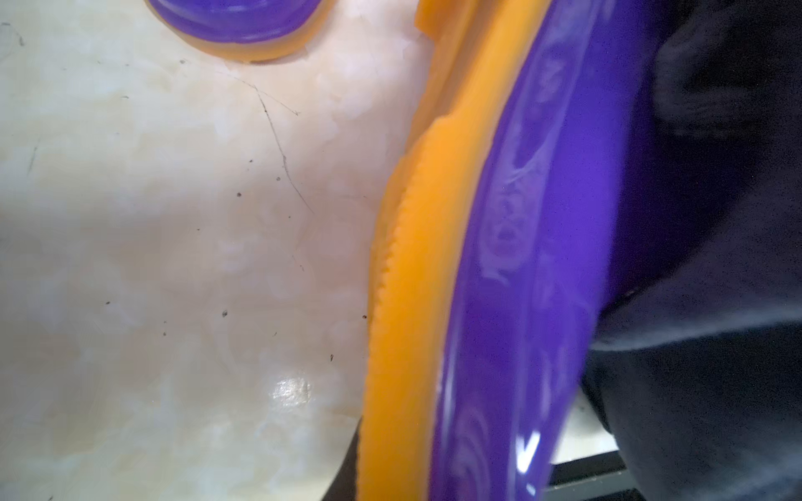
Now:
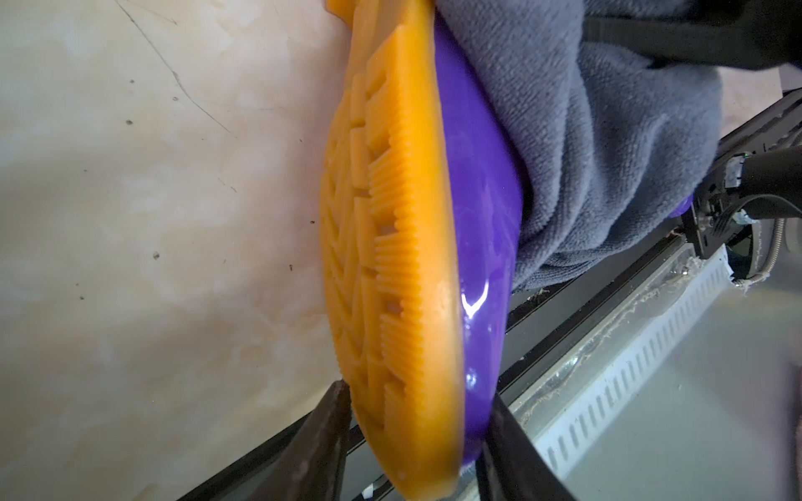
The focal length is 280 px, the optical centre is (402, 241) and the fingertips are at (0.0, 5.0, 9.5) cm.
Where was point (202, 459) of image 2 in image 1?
out of view
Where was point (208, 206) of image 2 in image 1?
[276, 279]
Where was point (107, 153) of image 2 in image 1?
[216, 218]
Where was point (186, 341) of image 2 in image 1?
[223, 399]
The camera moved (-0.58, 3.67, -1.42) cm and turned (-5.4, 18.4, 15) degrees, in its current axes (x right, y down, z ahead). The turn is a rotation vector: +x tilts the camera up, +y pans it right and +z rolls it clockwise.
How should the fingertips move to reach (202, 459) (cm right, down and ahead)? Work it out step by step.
Same point in image 1: out of view, so can't triangulate
Depth by eye ≈ 11.1 cm
Right of the camera ≈ -8.0 cm
Down from the camera ≈ 8.1 cm
From the fingertips = (right, down, depth) − fingertips = (-8.0, 8.1, 11.1) − (0.0, 5.0, 9.5) = (-8.0, 3.1, 1.6) cm
Would closing now pinch that exact spot? no
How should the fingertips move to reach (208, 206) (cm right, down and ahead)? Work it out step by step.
Same point in image 1: (276, 279)
Lens distortion: small
Without the rotation = (276, 279) rotated by (5.4, -18.4, -15) degrees = (164, 309)
Disparity in y = 309 − 206 = 103 px
Pixels from centre = 309 − 241 = 68 px
Depth = (focal length × move down − pixels from centre × move ahead) / disparity = (280 × 3.67 − 68 × (-1.42)) / 103 = (1027.6 − (-96.56)) / 103 = 1124.16 / 103 = 10.9 cm
Right of the camera = (x − centre x) × depth / focal length = (208 − 402) × 10.9 / 280 = -7.6 cm
Down from the camera = (y − centre y) × depth / focal length = (206 − 241) × 10.9 / 280 = -1.4 cm
From the fingertips = (right, down, depth) − fingertips = (-7.6, -1.4, 10.9) − (0.0, 5.0, 9.5) = (-7.6, -6.4, 1.4) cm
Would closing now pinch that exact spot? no
